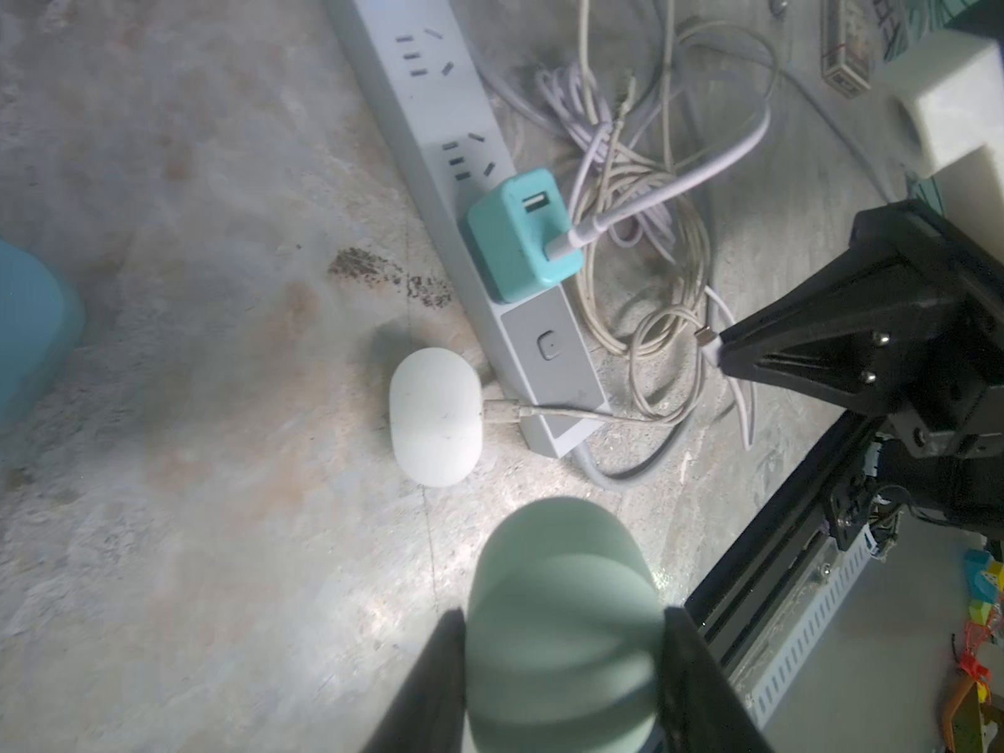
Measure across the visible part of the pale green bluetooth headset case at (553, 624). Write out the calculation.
Real size: about 3.9 cm
Opposite edges: (465, 624), (664, 624)
Apparent size = 664 - 465 = 199 px
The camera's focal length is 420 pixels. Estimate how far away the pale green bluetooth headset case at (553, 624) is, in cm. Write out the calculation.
Distance from the camera = focal length * real size / apparent size = 420 * 3.9 / 199 = 8.2 cm
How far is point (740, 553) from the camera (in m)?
0.35
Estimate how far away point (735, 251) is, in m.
0.34
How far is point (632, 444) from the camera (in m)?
0.29
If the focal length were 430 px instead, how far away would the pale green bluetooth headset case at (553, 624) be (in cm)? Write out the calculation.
Distance from the camera = focal length * real size / apparent size = 430 * 3.9 / 199 = 8.4 cm
